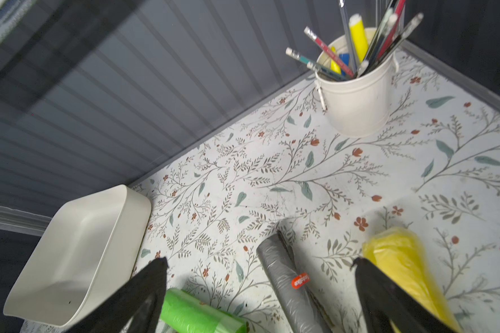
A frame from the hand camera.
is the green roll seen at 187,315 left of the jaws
yes
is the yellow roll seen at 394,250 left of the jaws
no
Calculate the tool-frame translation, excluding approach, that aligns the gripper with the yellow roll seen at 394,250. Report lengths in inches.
right 5.2, then down 2.8
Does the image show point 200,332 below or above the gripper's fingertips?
below
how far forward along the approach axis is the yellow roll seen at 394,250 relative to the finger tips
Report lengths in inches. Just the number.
2.8
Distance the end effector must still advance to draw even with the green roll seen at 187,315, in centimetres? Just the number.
8.6
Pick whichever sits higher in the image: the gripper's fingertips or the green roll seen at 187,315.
the gripper's fingertips
